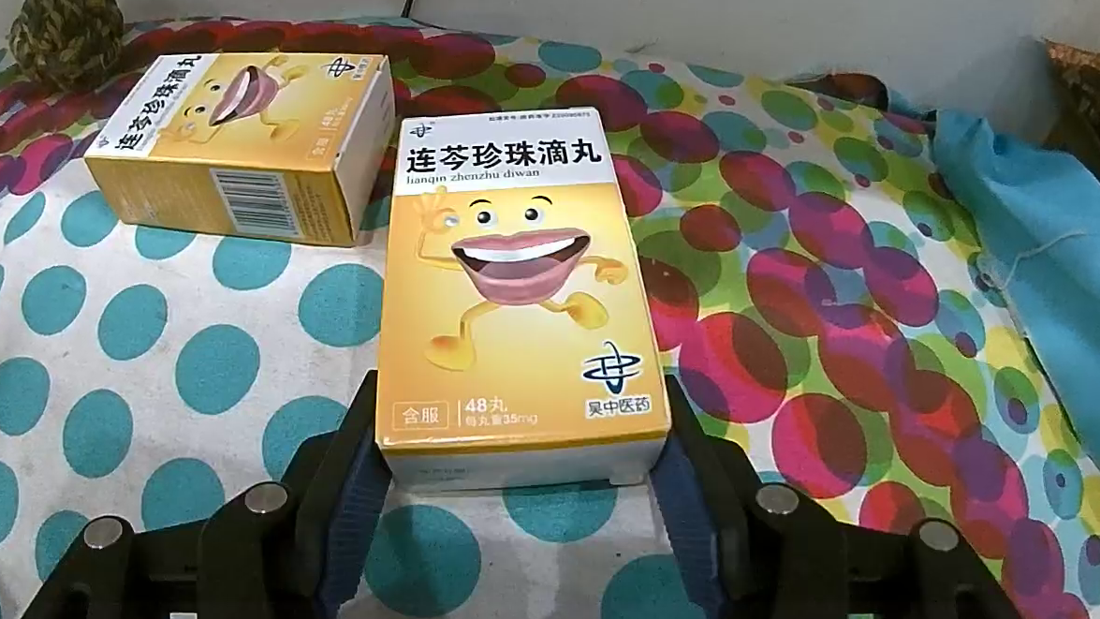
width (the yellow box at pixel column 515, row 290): 5.1 cm.
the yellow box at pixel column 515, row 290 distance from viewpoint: 11.0 cm.
